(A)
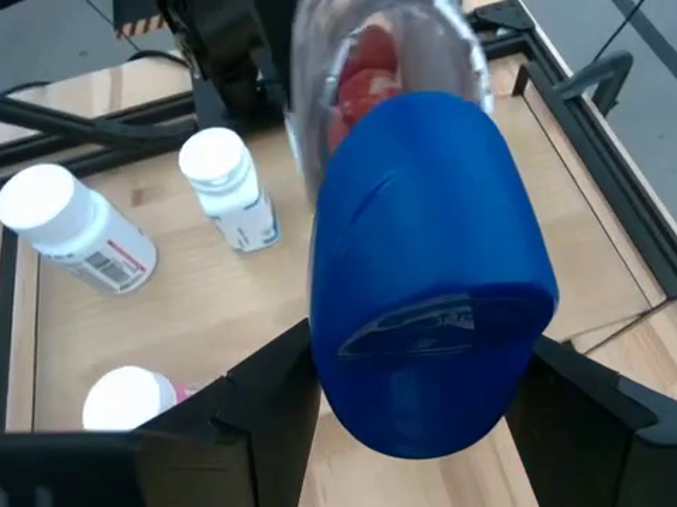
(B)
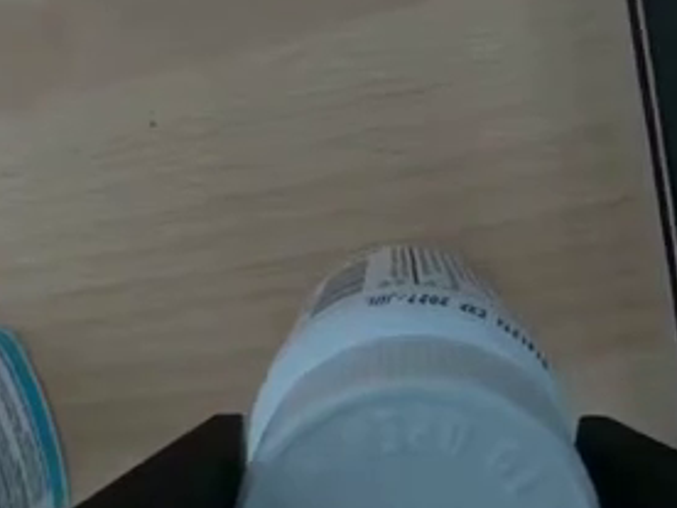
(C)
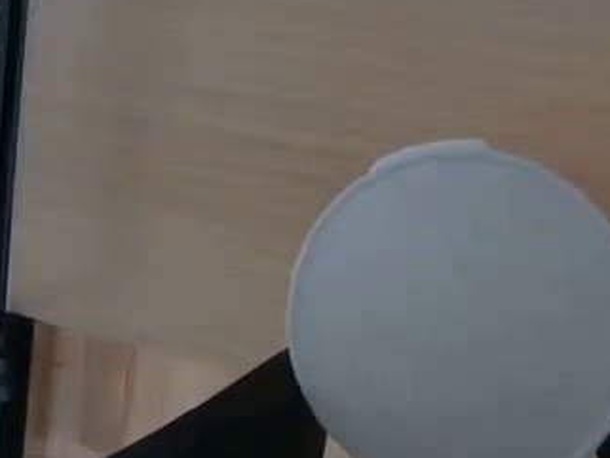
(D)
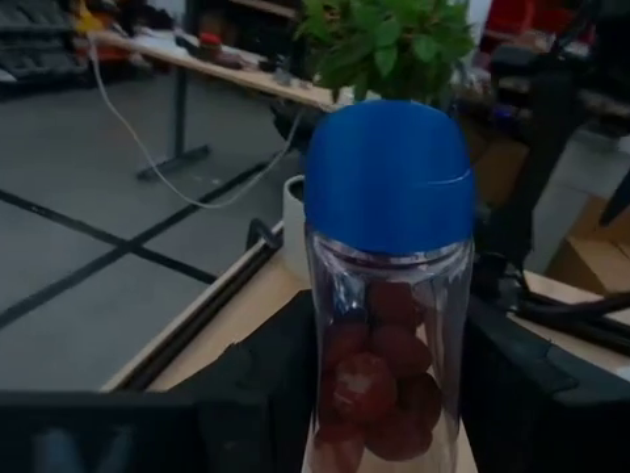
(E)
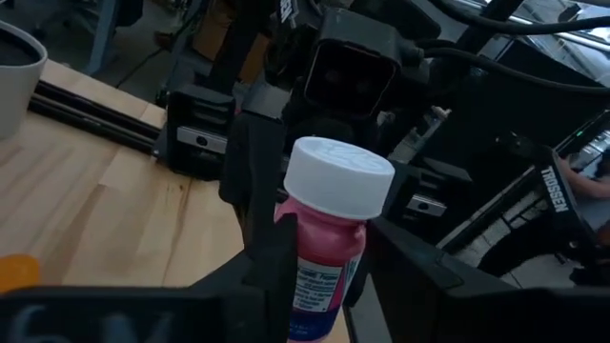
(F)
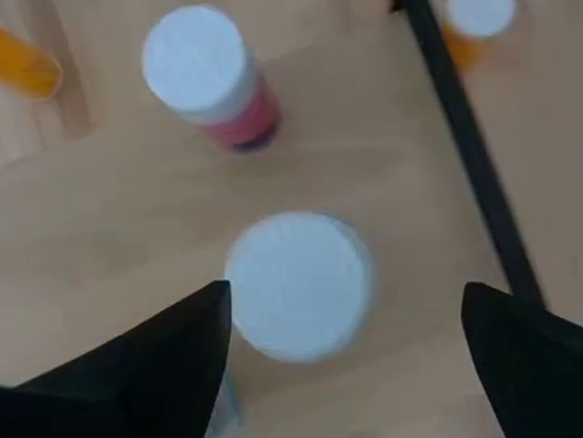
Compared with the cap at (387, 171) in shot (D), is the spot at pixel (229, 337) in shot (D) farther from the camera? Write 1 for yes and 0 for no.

1

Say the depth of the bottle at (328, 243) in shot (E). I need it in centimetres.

10.1 centimetres

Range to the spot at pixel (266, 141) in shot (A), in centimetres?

56.8 centimetres

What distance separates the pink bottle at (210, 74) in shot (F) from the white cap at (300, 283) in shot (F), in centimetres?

8.2 centimetres

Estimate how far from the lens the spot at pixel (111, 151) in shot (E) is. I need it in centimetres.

57.3 centimetres

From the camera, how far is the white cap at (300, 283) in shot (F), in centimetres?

13.0 centimetres

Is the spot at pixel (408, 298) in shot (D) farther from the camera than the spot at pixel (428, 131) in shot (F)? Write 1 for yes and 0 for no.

0

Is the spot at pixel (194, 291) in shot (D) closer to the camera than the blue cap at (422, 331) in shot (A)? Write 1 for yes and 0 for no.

0

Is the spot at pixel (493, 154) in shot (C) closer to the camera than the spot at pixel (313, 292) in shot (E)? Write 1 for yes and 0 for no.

1

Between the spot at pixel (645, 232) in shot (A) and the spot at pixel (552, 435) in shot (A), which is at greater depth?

The spot at pixel (645, 232) in shot (A)

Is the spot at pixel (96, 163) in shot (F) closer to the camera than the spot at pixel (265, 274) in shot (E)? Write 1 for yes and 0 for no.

0

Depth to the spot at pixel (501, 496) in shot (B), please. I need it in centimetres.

8.6 centimetres

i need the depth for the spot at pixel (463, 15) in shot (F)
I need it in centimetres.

30.6 centimetres

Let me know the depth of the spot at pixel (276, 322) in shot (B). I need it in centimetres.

18.3 centimetres

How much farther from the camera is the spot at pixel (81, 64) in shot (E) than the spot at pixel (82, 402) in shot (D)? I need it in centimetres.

203.9 centimetres

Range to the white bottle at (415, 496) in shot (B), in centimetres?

8.7 centimetres

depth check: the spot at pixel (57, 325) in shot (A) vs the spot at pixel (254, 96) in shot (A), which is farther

The spot at pixel (254, 96) in shot (A)

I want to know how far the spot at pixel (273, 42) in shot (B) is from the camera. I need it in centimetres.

17.7 centimetres

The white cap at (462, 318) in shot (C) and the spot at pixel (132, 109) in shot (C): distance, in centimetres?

12.0 centimetres

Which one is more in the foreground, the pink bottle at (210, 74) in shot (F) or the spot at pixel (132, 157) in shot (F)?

The pink bottle at (210, 74) in shot (F)

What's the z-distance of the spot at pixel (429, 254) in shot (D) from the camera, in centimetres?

8.0 centimetres

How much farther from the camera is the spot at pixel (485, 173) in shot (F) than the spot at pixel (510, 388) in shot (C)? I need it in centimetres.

11.4 centimetres

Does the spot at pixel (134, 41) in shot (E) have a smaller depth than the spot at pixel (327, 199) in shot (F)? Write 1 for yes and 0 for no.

0

